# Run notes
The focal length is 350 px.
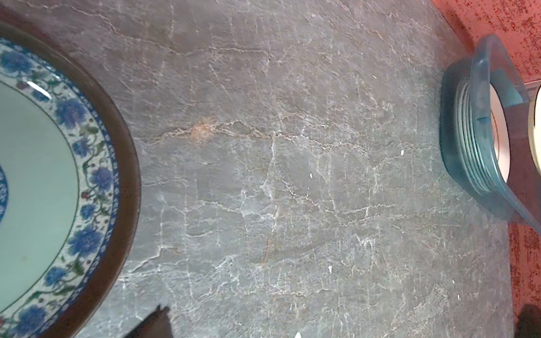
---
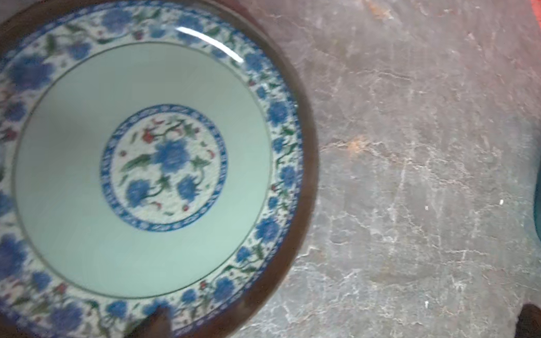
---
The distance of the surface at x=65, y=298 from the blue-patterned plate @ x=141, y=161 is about 2.1 inches.
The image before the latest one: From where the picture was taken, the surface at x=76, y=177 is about 8.2 inches away.
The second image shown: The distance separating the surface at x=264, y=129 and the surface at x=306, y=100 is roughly 1.1 inches.
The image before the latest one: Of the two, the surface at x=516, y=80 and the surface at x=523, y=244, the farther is the surface at x=523, y=244.
